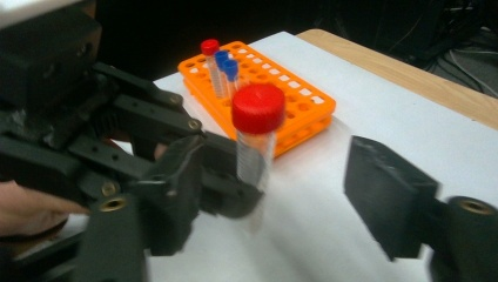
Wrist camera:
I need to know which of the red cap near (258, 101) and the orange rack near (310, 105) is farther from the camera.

orange rack

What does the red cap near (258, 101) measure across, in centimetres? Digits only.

2.0

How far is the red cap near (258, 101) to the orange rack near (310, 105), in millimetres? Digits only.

228

